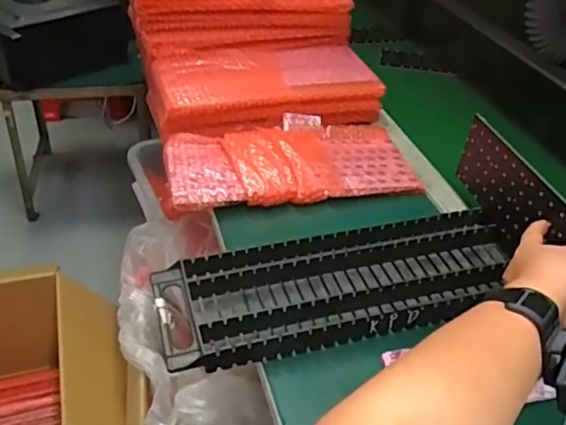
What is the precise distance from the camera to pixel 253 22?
95.0 cm

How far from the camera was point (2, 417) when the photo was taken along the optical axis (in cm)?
122.1

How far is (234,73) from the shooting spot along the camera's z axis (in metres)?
0.91

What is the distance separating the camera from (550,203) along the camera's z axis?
62.0cm

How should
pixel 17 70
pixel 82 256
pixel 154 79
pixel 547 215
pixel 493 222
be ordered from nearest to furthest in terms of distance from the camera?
pixel 547 215
pixel 493 222
pixel 154 79
pixel 17 70
pixel 82 256

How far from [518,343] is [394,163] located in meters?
0.48

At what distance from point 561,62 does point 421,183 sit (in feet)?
1.97

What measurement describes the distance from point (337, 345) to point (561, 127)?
0.78 meters

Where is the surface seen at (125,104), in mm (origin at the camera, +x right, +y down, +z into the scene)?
(-612, -421, 2251)

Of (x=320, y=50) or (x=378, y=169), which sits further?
(x=320, y=50)

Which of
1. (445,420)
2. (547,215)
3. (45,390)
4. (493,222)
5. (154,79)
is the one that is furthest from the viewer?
(45,390)

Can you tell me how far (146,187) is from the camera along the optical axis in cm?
138.6

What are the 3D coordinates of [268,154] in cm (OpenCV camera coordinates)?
(-1.9, -7.8, 78.8)

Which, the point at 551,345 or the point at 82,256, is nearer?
the point at 551,345

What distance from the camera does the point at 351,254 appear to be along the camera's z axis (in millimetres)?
676

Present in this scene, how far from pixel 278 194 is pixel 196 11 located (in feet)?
1.17

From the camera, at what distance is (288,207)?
0.79 metres

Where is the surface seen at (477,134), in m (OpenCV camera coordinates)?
(0.249, -0.099, 0.743)

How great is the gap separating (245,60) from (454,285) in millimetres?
501

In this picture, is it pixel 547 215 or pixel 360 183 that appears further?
pixel 360 183

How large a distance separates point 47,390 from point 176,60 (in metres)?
0.79

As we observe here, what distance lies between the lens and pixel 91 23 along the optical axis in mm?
1724

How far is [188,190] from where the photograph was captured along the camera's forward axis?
2.421ft
